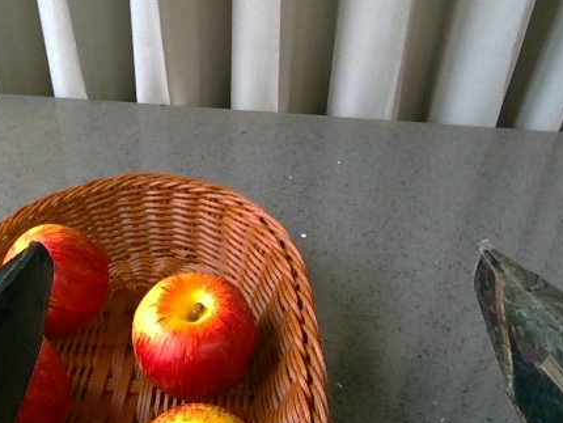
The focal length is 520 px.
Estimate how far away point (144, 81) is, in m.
0.698
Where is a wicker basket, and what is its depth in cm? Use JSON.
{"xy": [161, 225], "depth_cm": 43.6}
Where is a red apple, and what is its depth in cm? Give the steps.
Location: (193, 330)
Edge pixels: (172, 394), (212, 275)
Size in pixels = √((212 - 172)² + (394 - 275)²) = 126 px
Real size ≈ 7.0 cm
Distance from the camera = focal length × real size / size in pixels = 520 × 7.0 / 126 = 28.9 cm
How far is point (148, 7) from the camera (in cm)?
62.6
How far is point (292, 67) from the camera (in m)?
0.669
